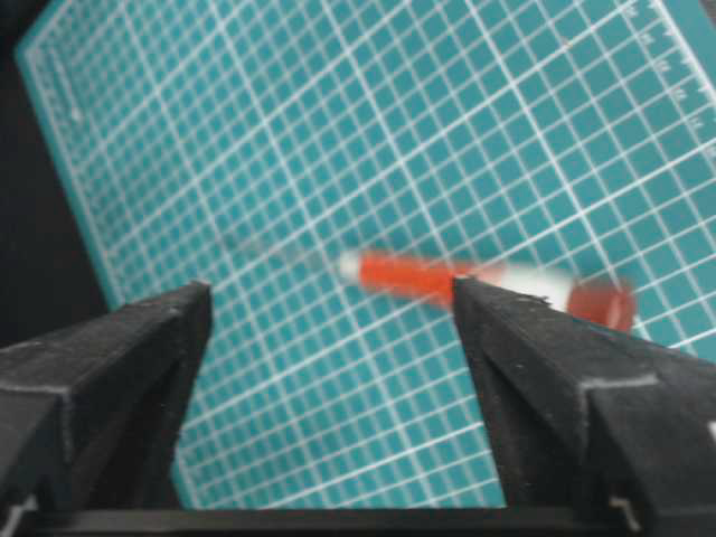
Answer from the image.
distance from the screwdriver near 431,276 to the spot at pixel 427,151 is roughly 5 cm
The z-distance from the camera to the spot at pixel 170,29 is 33 cm.
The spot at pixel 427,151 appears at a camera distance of 26 cm.
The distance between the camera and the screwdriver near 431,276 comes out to 25 cm.
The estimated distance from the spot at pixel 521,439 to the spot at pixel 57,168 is 34 cm.
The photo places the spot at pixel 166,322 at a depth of 12 cm.
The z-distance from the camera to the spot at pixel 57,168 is 39 cm.
